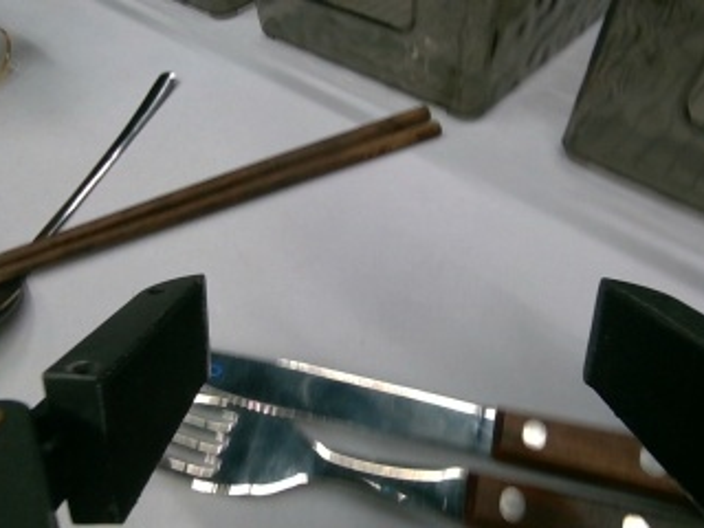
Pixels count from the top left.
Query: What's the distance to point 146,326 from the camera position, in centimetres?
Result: 7.2 cm, roughly.
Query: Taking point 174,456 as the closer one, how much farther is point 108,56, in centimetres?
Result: 14.7 cm, approximately.
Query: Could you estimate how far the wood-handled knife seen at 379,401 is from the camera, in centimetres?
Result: That's 13.6 cm.
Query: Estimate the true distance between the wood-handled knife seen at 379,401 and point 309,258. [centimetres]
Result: That's roughly 6.1 cm.
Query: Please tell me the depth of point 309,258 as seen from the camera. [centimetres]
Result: Roughly 17.4 cm.
